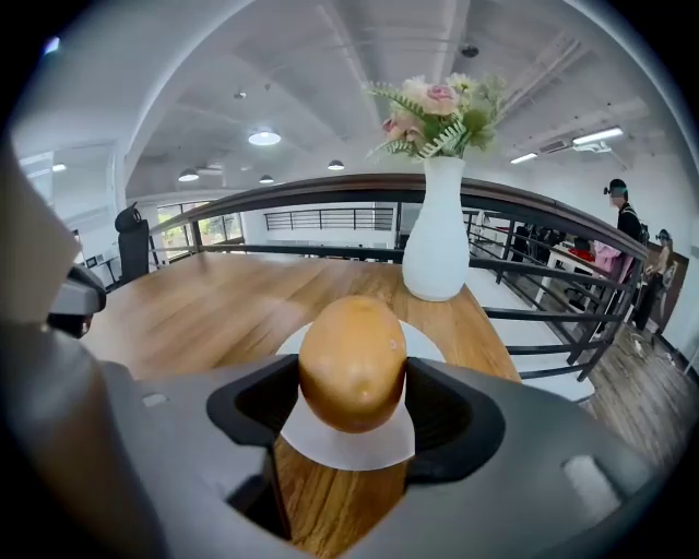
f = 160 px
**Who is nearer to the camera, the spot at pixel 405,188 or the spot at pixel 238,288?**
spot at pixel 238,288

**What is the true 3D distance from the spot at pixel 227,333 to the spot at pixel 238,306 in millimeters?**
66

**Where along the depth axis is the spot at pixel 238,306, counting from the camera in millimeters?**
227

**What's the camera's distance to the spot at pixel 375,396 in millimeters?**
67

